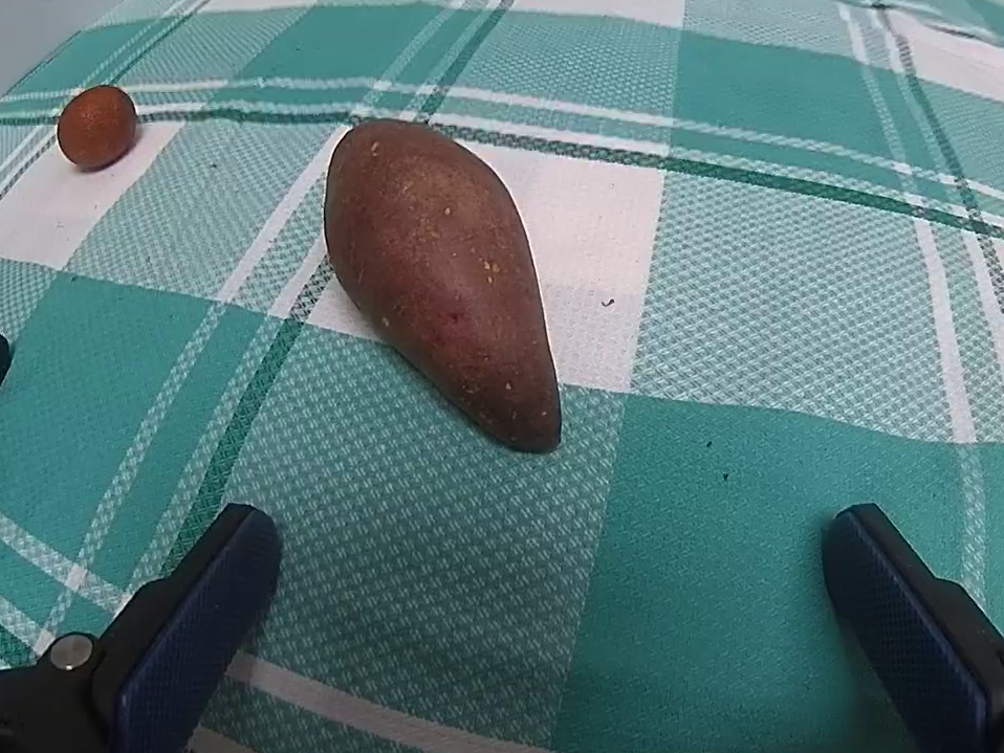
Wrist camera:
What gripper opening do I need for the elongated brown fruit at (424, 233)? 3.5 cm or so.
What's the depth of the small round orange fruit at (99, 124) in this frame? Approximately 17.5 cm.
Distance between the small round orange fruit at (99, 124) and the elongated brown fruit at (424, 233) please About 15.4 cm.
